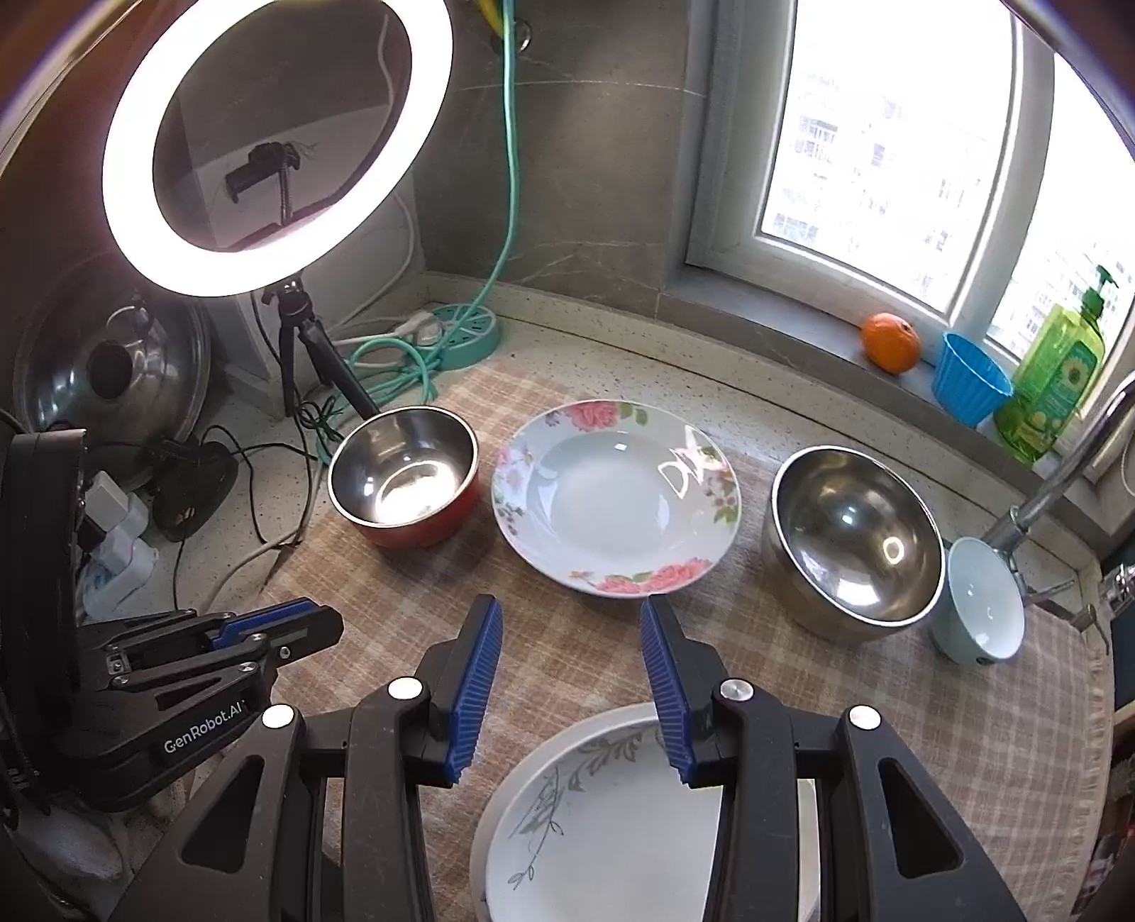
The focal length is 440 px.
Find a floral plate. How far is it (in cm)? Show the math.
Pixel: (618, 497)
Edges: (494, 470), (739, 527)
Size in pixels = sqrt((739 - 494)**2 + (527 - 470)**2) = 252 px
Real size ~ 17.9 cm
Distance = focal length * real size / size in pixels = 440 * 17.9 / 252 = 31.3 cm
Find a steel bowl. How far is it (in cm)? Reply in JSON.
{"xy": [855, 540], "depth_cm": 28.1}
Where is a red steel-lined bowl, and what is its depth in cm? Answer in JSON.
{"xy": [405, 479], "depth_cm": 32.5}
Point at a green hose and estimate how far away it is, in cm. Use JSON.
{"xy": [512, 154], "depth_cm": 28.4}
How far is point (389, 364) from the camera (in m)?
0.457
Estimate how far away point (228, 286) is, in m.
0.209
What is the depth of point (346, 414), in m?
0.446
